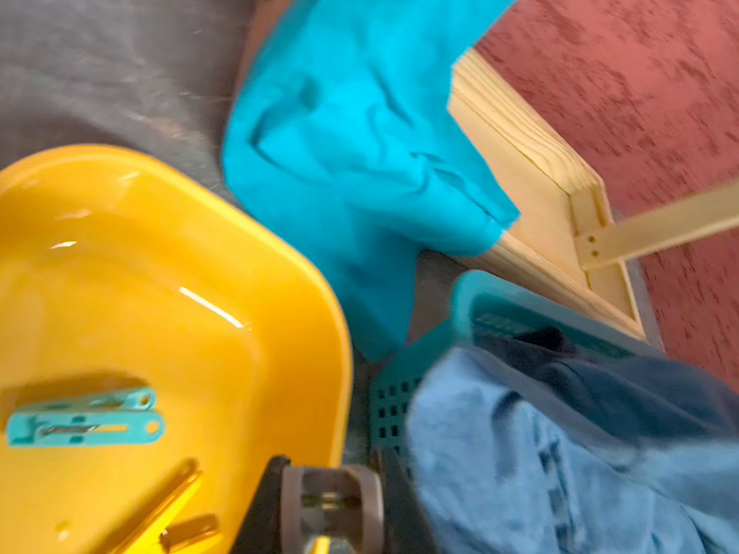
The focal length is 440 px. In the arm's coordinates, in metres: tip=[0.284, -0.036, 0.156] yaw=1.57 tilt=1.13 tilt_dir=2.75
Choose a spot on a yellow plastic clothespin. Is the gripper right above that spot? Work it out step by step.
Yellow plastic clothespin: at (150, 542)
Going straight down, the gripper lands at: (126, 485)
Gap right in the image: about 0.012 m
Gap up in the image: about -0.020 m
Image right, in the arm's axes = (cos(yaw), sin(yaw)) = (cos(1.57), sin(1.57)) = (0.001, 1.000)
Image up, in the arm's axes = (-sin(yaw), cos(yaw)) = (-1.000, 0.001)
Move = gap right * image right + gap up * image up = 0.012 * (0.001, 1.000) + (-0.020) * (-1.000, 0.001) = (0.020, 0.012) m
Goal = tip + move = (0.284, -0.036) + (0.020, 0.012) = (0.304, -0.024) m
Length of the move = sqrt(0.020^2 + 0.012^2) = 0.023 m
Lined up (within 0.02 m)? 0.023 >= 0.02, so no
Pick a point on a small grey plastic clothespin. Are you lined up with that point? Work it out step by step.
Small grey plastic clothespin: at (331, 506)
Going straight down, the gripper lands at: (126, 485)
Gap right in the image: about -0.012 m (measured parallel to the ground, though from here the point appears right of the landing spot)
Gap up in the image: about -0.006 m
Image right, in the arm's axes = (cos(yaw), sin(yaw)) = (cos(1.57), sin(1.57)) = (0.001, 1.000)
Image up, in the arm's axes = (-sin(yaw), cos(yaw)) = (-1.000, 0.001)
Move = gap right * image right + gap up * image up = -0.012 * (0.001, 1.000) + (-0.006) * (-1.000, 0.001) = (0.006, -0.012) m
Goal = tip + move = (0.284, -0.036) + (0.006, -0.012) = (0.290, -0.048) m
Length of the move = sqrt(0.006^2 + (-0.012)^2) = 0.013 m
Lined up (within 0.02 m)? 0.013 < 0.02, so yes
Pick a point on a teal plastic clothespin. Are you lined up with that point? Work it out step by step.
Teal plastic clothespin: at (84, 423)
Going straight down, the gripper lands at: (126, 485)
Gap right in the image: about -0.025 m
Gap up in the image: about 0.019 m
Image right, in the arm's axes = (cos(yaw), sin(yaw)) = (cos(1.57), sin(1.57)) = (0.001, 1.000)
Image up, in the arm's axes = (-sin(yaw), cos(yaw)) = (-1.000, 0.001)
Move = gap right * image right + gap up * image up = -0.025 * (0.001, 1.000) + 0.019 * (-1.000, 0.001) = (-0.019, -0.025) m
Goal = tip + move = (0.284, -0.036) + (-0.019, -0.025) = (0.265, -0.061) m
Length of the move = sqrt((-0.019)^2 + (-0.025)^2) = 0.031 m
Lined up (within 0.02 m)? 0.031 >= 0.02, so no
